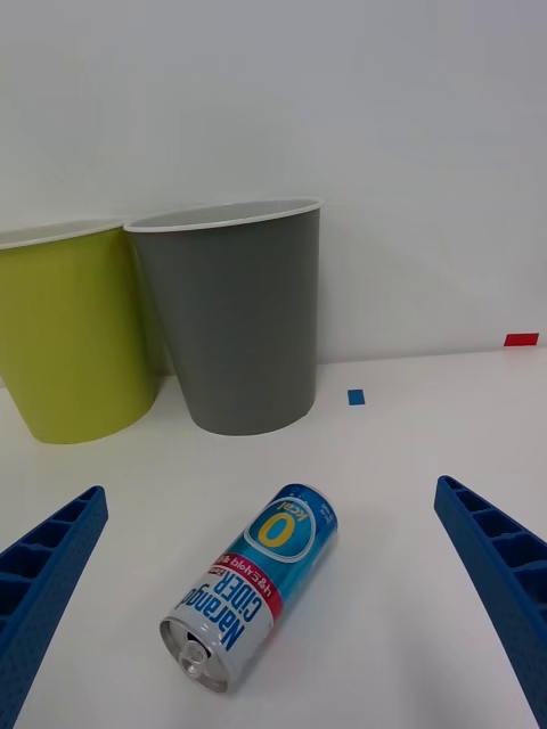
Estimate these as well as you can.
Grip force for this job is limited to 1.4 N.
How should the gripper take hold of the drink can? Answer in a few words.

Gently across its sides, without crushing it.

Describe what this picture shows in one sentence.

A blue and white drink can lies on its side on a white surface between two blue gripper fingers, with a yellow-green bin and a gray bin standing behind it near a white wall.

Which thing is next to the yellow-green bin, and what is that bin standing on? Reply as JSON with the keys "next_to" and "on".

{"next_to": "gray bin", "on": "white surface"}

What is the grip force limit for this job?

The grip force limit is 1.4 N.

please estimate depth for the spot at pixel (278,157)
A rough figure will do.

Somewhere near 0.53 metres.

